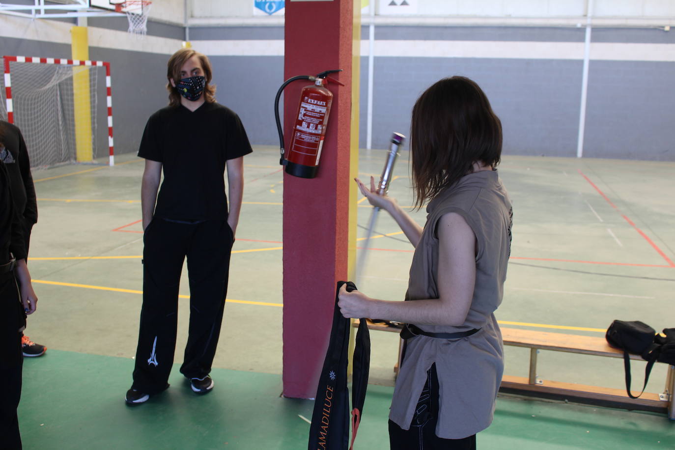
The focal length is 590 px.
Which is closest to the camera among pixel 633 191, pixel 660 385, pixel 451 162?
pixel 451 162

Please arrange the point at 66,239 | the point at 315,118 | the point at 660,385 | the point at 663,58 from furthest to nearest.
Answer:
1. the point at 663,58
2. the point at 66,239
3. the point at 660,385
4. the point at 315,118

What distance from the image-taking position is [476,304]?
1609 millimetres

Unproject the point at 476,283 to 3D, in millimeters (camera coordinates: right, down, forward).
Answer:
(374, 157, 1589)

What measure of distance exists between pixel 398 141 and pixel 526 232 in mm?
6157

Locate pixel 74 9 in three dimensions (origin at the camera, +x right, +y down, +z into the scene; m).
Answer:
(-5.33, -4.38, 11.99)

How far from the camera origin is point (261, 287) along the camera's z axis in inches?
216

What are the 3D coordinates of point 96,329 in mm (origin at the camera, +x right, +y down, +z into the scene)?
(-1789, 773, 4379)

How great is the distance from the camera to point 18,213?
2.25 metres

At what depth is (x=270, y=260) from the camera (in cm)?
634

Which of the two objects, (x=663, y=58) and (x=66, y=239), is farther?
(x=663, y=58)

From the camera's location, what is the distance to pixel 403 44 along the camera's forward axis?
16641 mm

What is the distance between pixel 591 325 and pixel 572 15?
44.2 ft

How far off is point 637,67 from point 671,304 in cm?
1248

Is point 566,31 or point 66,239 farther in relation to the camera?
point 566,31

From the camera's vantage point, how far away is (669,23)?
15195 millimetres

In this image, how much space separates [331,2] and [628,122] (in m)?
15.1

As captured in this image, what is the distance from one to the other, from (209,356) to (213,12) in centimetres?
1642

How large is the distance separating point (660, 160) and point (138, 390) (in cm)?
1600

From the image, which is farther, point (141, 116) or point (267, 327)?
point (141, 116)

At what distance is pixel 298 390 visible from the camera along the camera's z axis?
3.31m

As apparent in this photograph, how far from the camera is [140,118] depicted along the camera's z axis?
15.9 m

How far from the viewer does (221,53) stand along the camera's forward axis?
17984 millimetres
